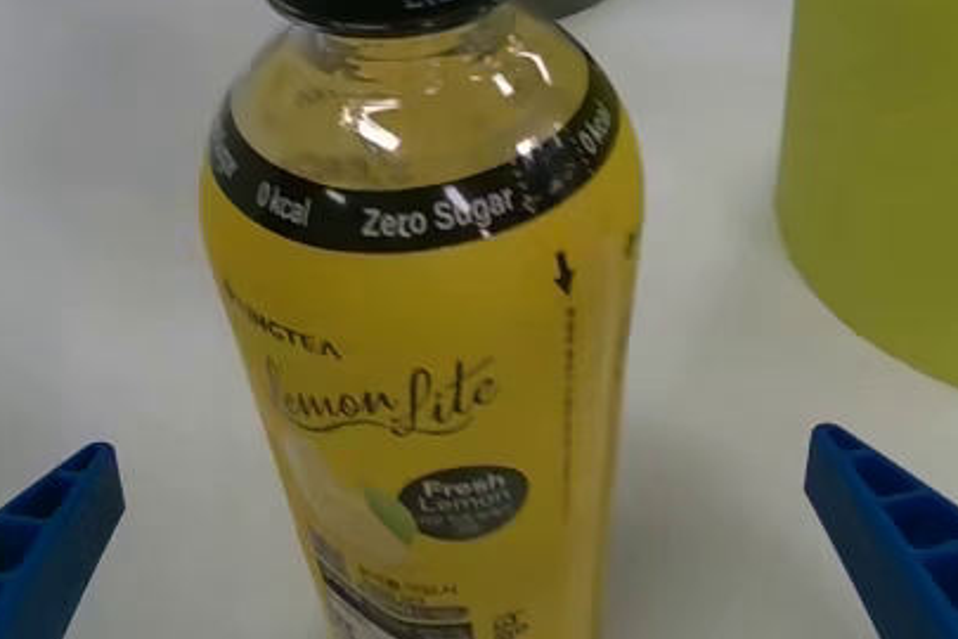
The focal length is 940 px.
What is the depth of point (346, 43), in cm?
10.7
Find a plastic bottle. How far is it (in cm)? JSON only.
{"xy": [419, 240], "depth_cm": 10.8}
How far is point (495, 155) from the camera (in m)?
0.110
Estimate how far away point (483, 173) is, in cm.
11.0
